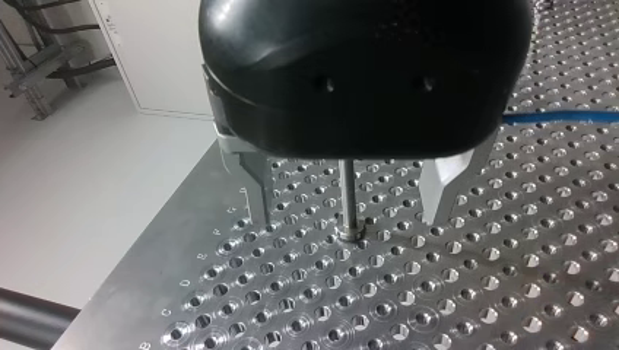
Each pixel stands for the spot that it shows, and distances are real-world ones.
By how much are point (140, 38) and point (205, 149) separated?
42.9 centimetres

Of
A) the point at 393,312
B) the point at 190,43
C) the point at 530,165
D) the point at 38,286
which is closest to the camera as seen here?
the point at 393,312

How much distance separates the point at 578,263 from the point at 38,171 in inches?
67.56

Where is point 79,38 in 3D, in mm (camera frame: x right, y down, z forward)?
(-975, -612, 1858)

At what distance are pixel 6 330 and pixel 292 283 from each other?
0.194 m

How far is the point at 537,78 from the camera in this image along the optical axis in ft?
1.238

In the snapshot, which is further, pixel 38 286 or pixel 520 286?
pixel 38 286

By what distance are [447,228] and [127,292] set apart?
7.51 inches

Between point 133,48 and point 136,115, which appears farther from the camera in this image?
point 136,115

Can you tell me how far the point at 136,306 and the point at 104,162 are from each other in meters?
1.448

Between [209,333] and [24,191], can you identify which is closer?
[209,333]

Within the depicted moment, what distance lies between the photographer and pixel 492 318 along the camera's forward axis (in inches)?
8.70

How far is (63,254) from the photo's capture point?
4.106ft

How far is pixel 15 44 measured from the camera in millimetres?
1679

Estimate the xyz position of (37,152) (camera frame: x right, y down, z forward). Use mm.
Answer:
(-1016, -121, 1640)

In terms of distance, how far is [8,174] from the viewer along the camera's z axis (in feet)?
5.125

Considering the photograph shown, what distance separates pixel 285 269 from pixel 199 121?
1498 mm

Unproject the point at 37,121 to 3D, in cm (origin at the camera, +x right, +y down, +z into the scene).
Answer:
(-111.4, -25.6, 179.8)

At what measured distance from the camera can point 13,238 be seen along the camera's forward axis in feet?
4.346

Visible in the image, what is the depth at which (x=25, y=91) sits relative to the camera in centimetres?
170.8

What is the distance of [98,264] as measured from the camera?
3.970 feet

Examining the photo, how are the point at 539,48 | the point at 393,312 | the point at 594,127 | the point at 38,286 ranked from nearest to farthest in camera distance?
the point at 393,312 < the point at 594,127 < the point at 539,48 < the point at 38,286

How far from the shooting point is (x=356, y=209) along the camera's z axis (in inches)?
11.38
